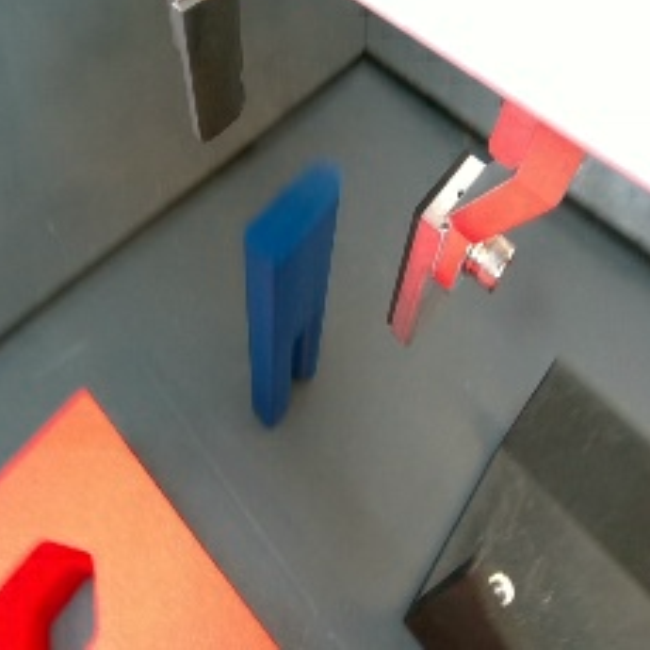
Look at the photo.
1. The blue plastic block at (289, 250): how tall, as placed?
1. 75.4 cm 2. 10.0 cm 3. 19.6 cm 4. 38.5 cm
2
